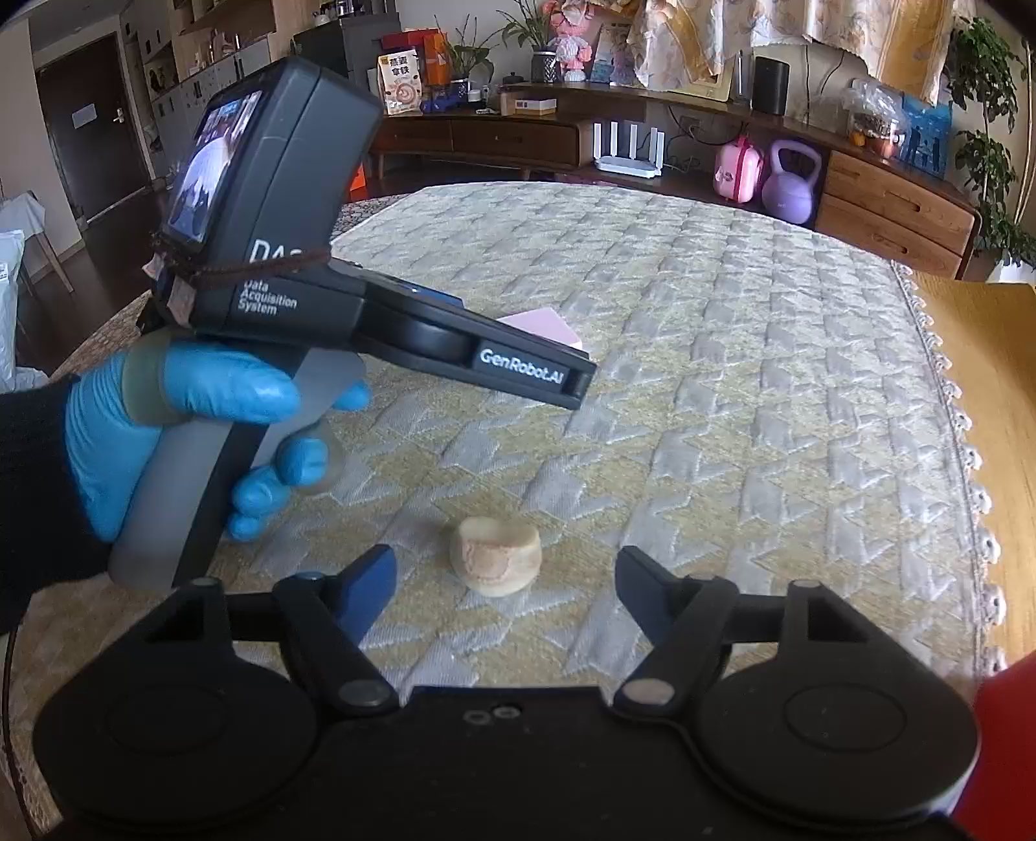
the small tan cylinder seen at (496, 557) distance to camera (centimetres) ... 15
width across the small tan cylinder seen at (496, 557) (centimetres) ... 3
